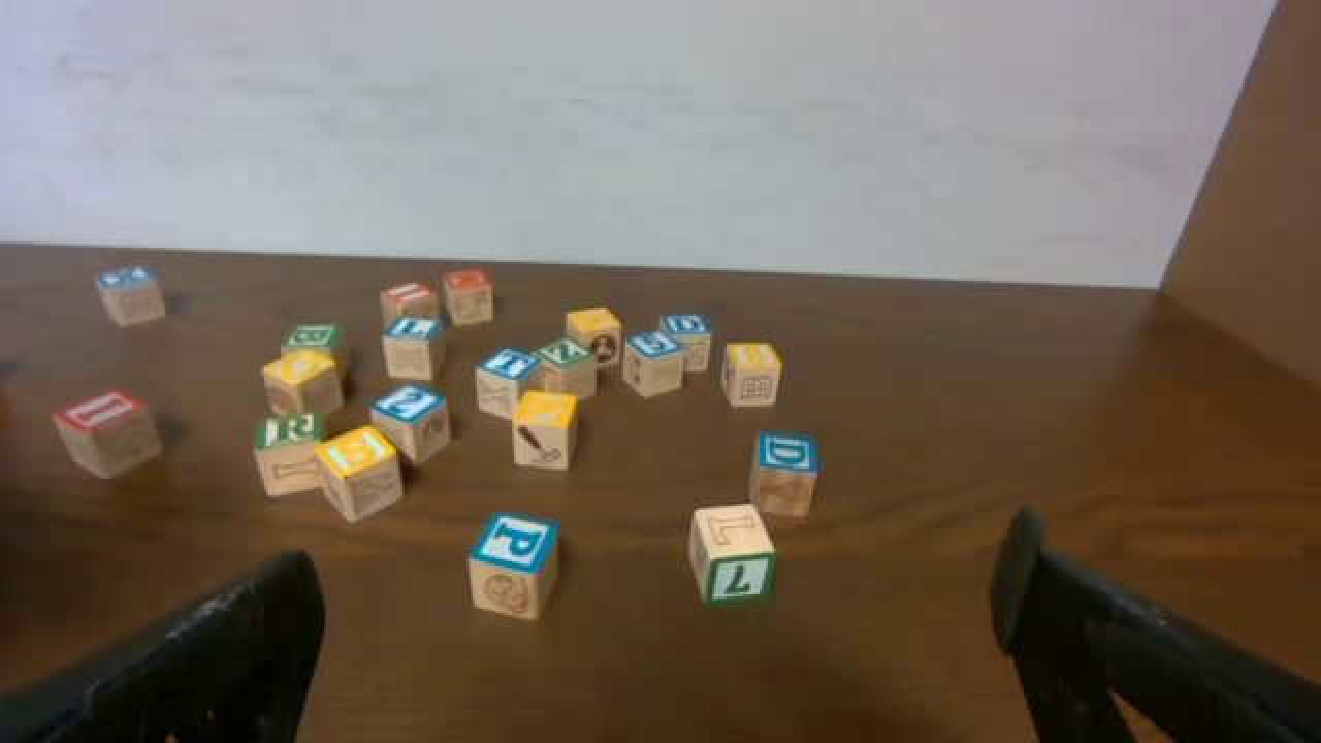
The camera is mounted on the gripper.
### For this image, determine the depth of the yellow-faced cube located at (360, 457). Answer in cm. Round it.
Around 32 cm.

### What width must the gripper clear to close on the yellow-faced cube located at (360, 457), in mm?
Around 37 mm.

